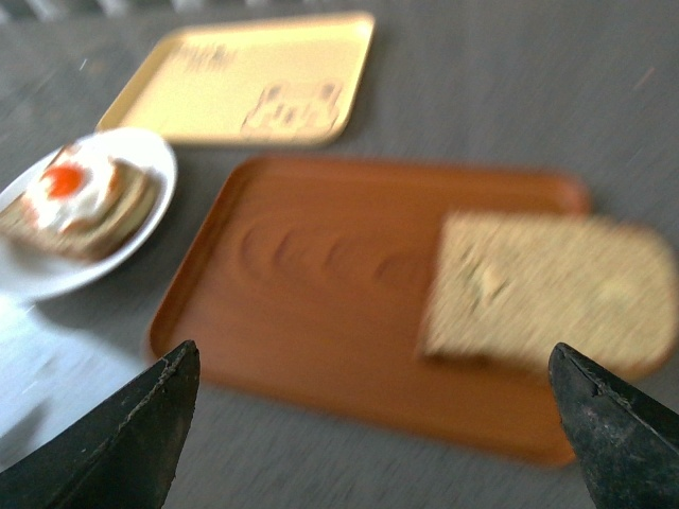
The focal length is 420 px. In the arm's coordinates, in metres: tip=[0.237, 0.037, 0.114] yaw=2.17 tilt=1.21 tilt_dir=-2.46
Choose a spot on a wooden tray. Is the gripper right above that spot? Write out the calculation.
Wooden tray: at (298, 291)
Where the gripper would land: (411, 494)
Error right in the picture ≈ -0.072 m
Error up in the picture ≈ 0.140 m
Picture right, in the arm's axes = (cos(yaw), sin(yaw)) = (cos(2.17), sin(2.17)) = (-0.564, 0.826)
Picture up, in the arm's axes = (-sin(yaw), cos(yaw)) = (-0.826, -0.564)
Move = error right × picture right + error up × picture up = -0.072 × (-0.564, 0.826) + 0.140 × (-0.826, -0.564) = (-0.075, -0.138) m
New position = tip + move = (0.237, 0.037) + (-0.075, -0.138) = (0.162, -0.101) m
Length of the move = √((-0.075)² + (-0.138)²) = 0.157 m
Lined up (within 0.02 m)? 0.157 ≥ 0.02, so no
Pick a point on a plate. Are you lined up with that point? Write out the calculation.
Plate: at (32, 275)
Where the gripper would land: (411, 494)
Error right in the picture ≈ -0.318 m
Error up in the picture ≈ 0.174 m
Picture right, in the arm's axes = (cos(yaw), sin(yaw)) = (cos(2.17), sin(2.17)) = (-0.564, 0.826)
Picture up, in the arm's axes = (-sin(yaw), cos(yaw)) = (-0.826, -0.564)
Move = error right × picture right + error up × picture up = -0.318 × (-0.564, 0.826) + 0.174 × (-0.826, -0.564) = (0.036, -0.361) m
New position = tip + move = (0.237, 0.037) + (0.036, -0.361) = (0.273, -0.324) m
Length of the move = √(0.036² + (-0.361)²) = 0.363 m
Lined up (within 0.02 m)? 0.363 ≥ 0.02, so no
